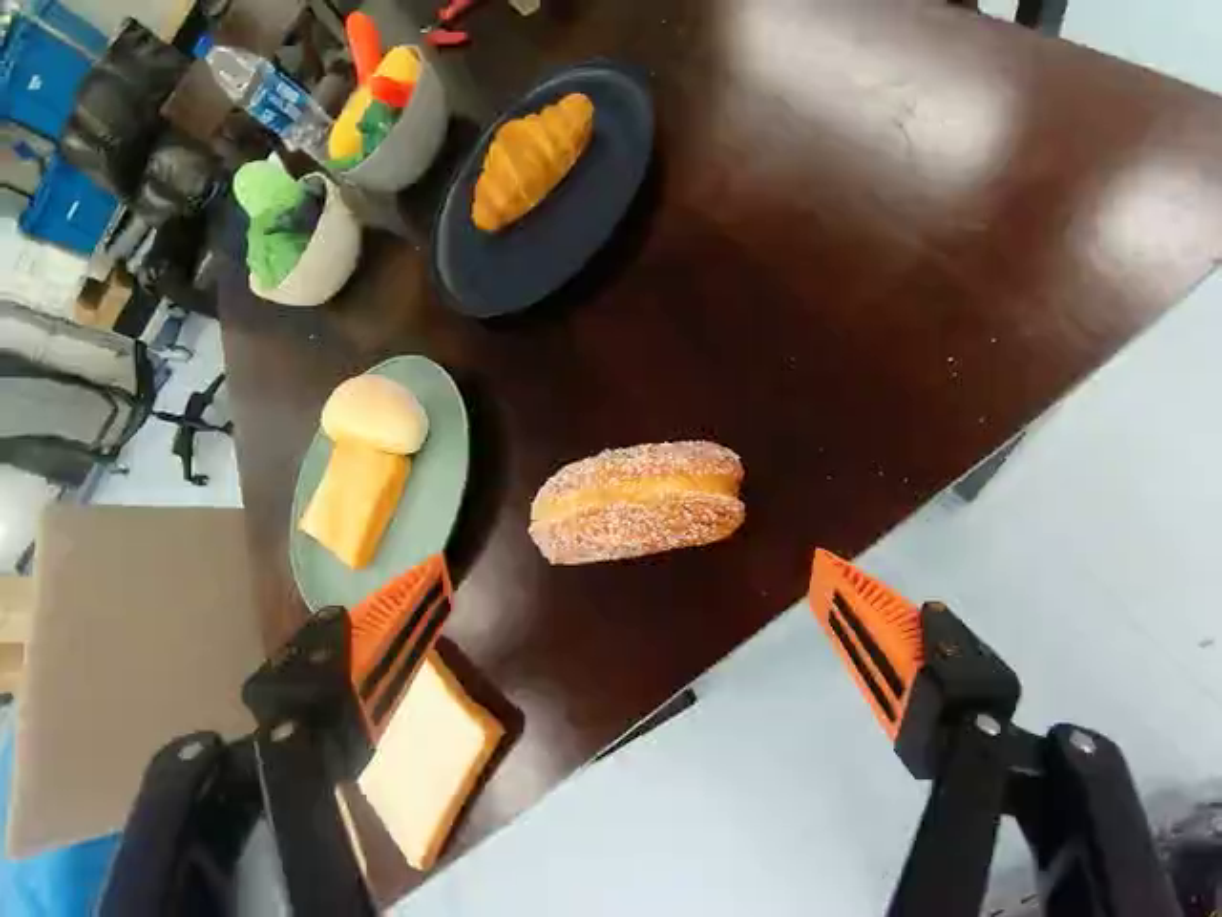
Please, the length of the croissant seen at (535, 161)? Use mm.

around 136 mm

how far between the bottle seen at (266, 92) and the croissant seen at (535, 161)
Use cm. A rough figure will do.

around 40 cm

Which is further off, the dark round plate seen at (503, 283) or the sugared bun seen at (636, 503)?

the dark round plate

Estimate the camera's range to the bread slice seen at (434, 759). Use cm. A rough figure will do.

around 30 cm

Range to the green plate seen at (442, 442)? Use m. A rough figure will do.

around 0.39 m

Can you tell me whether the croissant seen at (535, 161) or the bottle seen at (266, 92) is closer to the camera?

the croissant

